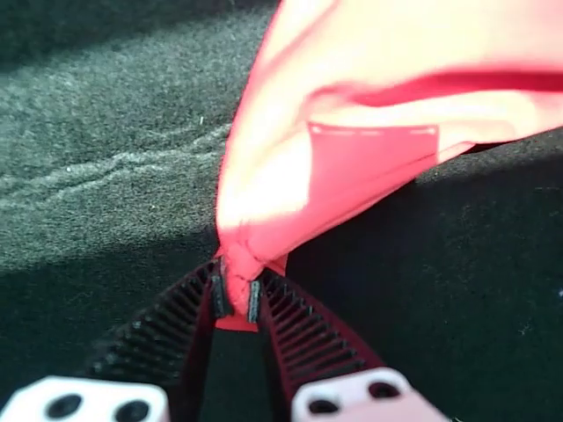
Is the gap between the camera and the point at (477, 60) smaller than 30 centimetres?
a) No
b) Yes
b
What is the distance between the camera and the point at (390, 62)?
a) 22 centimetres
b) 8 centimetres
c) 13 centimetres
c
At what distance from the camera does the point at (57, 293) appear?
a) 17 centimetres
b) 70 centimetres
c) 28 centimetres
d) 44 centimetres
a
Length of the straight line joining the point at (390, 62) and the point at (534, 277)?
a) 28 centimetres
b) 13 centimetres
b
